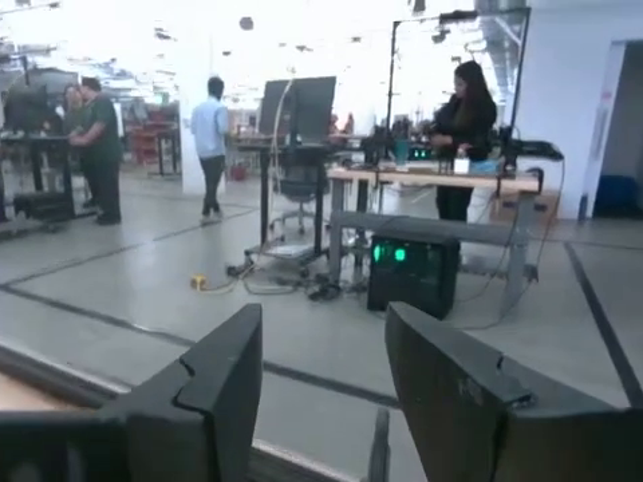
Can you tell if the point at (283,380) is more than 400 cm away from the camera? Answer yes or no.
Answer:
no
